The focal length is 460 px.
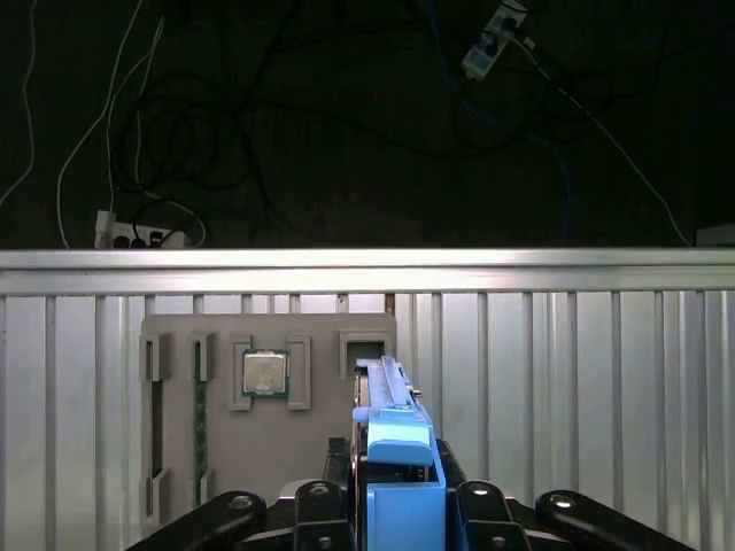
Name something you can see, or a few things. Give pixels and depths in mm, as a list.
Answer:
- grey fixture plate (270, 452): 369 mm
- processor chip (263, 374): 358 mm
- disk (388, 397): 172 mm

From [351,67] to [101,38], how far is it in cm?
67.1

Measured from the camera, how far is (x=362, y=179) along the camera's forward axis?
3.970 ft

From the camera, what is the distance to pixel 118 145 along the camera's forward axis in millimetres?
1195

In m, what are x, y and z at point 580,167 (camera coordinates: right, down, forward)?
(0.586, -0.314, 1.241)

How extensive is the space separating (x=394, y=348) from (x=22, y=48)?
141.0 cm

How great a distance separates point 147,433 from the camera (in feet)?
1.15

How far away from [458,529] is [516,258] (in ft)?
1.03

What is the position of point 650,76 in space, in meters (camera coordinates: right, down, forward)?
(0.789, -0.571, 1.251)

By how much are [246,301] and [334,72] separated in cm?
100.4

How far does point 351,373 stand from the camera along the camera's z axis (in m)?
0.37

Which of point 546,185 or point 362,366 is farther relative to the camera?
point 546,185

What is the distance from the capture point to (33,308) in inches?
14.49

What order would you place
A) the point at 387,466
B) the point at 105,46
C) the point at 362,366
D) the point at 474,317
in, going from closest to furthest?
the point at 387,466, the point at 362,366, the point at 474,317, the point at 105,46

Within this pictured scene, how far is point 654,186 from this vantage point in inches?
49.38

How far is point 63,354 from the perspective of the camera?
0.37 meters

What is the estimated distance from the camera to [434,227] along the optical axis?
1220 millimetres
